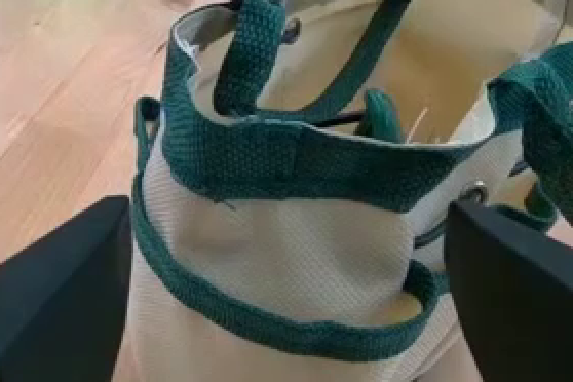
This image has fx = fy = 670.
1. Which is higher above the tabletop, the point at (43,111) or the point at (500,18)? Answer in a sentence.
It's the point at (500,18).
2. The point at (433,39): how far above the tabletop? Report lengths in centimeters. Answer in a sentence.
Its height is 10.0 cm.
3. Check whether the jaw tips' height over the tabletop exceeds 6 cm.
Yes.
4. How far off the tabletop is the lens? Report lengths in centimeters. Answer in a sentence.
It's 21.2 cm up.
